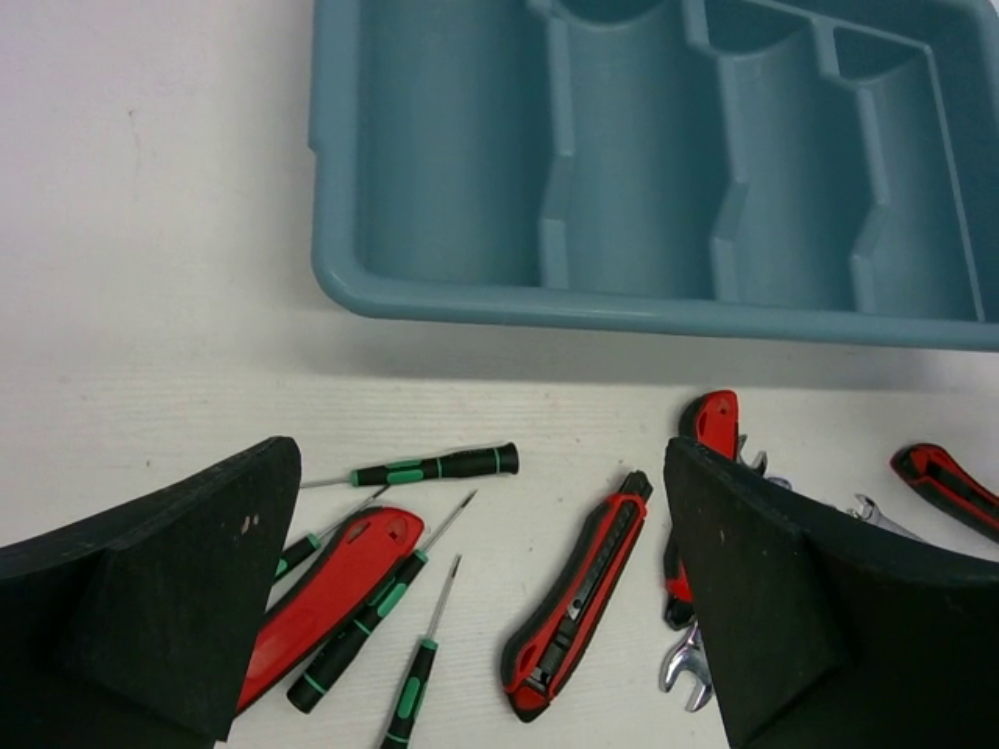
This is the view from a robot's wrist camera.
Gripper needs to go left or right to reach the wrench located at (684,656)?
Right, I think.

How far in front of the tool tip does the wrench located at (684,656) sit along the approach axis, ignoring sideways offset?
About 1.1 inches along the axis.

